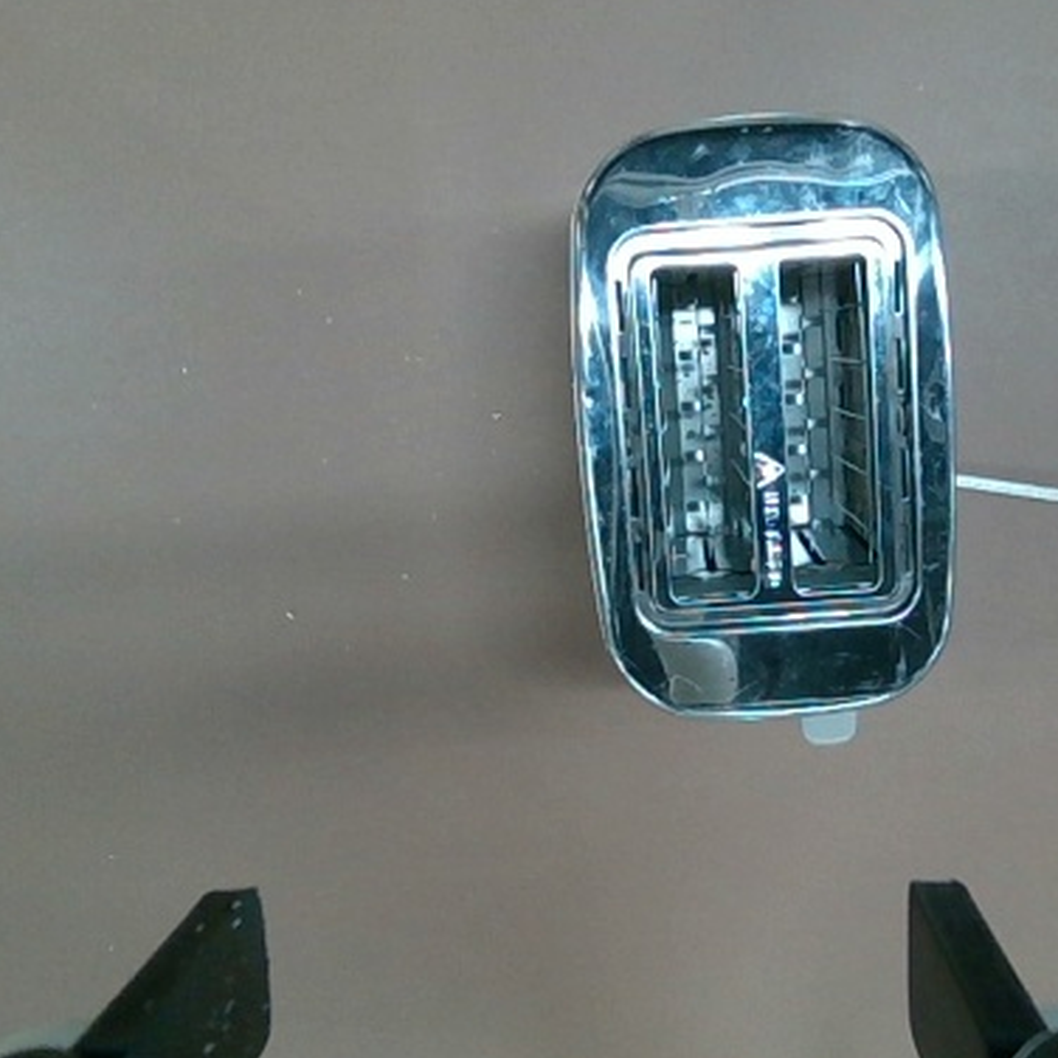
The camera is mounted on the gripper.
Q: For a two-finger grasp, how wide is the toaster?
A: About 15.5 cm
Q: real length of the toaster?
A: About 24.6 cm
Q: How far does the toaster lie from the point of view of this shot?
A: About 44.5 cm
